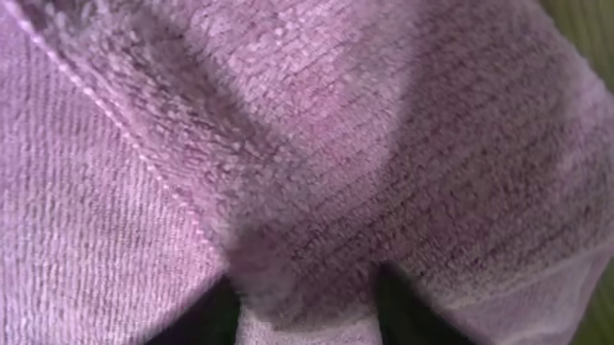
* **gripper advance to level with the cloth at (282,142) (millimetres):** 18
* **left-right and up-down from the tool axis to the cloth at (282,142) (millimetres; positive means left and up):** [+6, +40]
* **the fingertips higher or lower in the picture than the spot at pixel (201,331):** higher
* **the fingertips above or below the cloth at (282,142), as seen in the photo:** below
